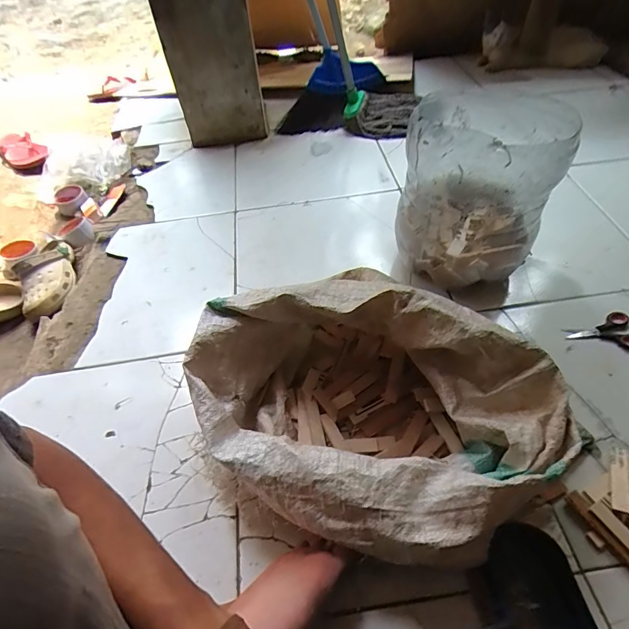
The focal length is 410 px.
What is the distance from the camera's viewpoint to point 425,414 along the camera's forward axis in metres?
0.580

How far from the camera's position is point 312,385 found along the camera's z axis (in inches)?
23.69

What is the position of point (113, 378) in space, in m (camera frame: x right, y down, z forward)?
(-0.337, 0.108, 0.684)

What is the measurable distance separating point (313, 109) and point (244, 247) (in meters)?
0.596

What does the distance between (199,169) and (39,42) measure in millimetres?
1065

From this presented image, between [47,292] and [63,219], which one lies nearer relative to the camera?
[47,292]

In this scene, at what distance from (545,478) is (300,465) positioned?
24.7cm

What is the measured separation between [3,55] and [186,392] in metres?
1.732

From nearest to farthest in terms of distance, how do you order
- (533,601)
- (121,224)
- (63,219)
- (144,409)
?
1. (533,601)
2. (144,409)
3. (121,224)
4. (63,219)

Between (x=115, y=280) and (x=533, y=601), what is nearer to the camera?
(x=533, y=601)

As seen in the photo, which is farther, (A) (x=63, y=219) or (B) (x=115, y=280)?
(A) (x=63, y=219)

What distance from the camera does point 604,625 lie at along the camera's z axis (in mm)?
439

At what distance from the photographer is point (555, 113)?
2.086 feet

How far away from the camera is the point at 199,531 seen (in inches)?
20.61

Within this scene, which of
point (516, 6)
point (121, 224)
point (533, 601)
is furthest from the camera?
point (516, 6)

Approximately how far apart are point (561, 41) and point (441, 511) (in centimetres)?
143.8

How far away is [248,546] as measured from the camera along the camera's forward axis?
513 millimetres

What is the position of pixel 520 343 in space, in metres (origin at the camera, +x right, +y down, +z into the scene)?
(0.245, 0.034, 0.484)

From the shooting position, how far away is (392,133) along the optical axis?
1.105m

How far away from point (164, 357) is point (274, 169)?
2.040 feet

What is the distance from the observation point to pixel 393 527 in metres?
0.417

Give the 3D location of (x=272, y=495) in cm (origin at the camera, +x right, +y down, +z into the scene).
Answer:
(-4.7, 20.3, 45.6)

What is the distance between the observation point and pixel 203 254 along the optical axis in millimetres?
869
